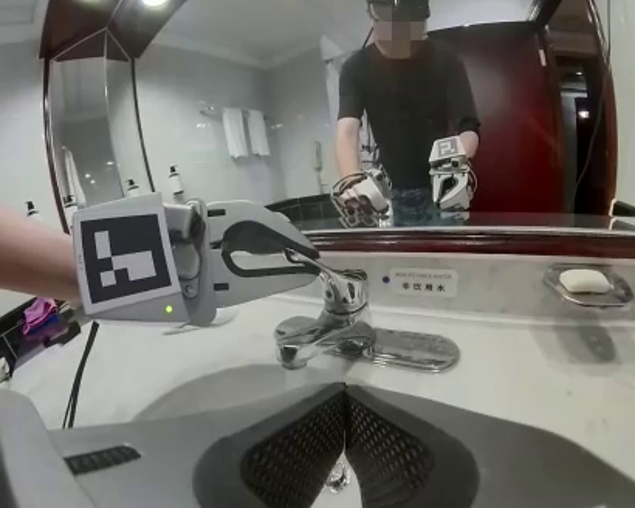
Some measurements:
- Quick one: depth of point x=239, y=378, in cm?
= 28.4
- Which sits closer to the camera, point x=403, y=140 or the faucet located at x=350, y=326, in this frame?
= faucet located at x=350, y=326
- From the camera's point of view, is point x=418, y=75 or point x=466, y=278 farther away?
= point x=418, y=75
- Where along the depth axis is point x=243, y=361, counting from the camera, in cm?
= 31.6
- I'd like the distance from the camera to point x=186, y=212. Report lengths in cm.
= 16.1
